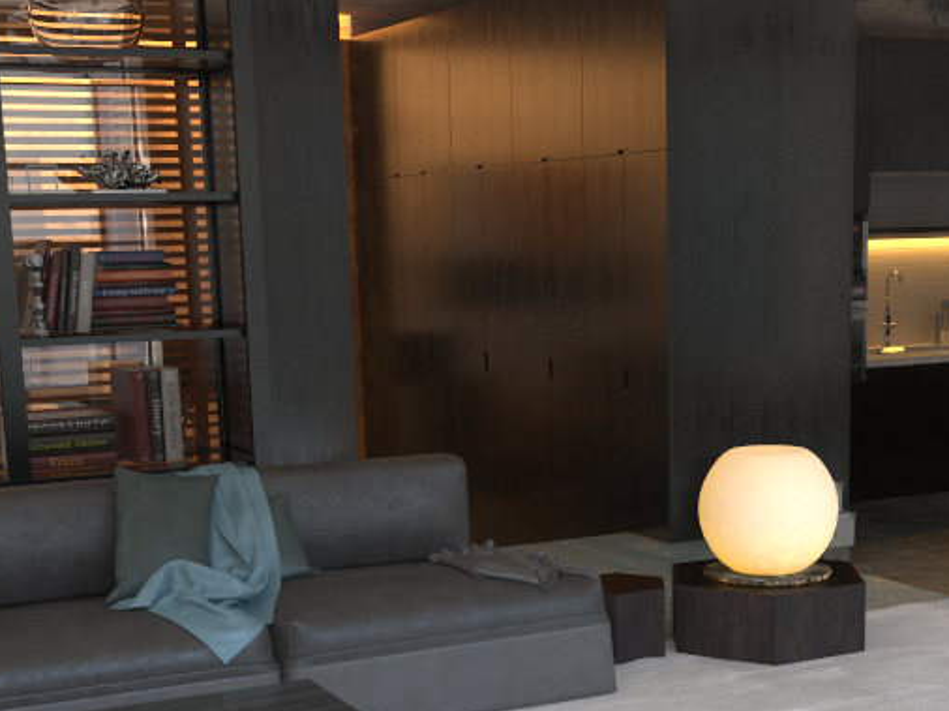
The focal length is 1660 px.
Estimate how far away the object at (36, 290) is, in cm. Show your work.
Edge pixels: (39, 243), (39, 338)
True size ≈ 35.4 cm
Size in the image = 338 − 243 = 95 px
Depth = focal length × true size ÷ size in the image = 1660 × 35.4 ÷ 95 = 618.6 cm
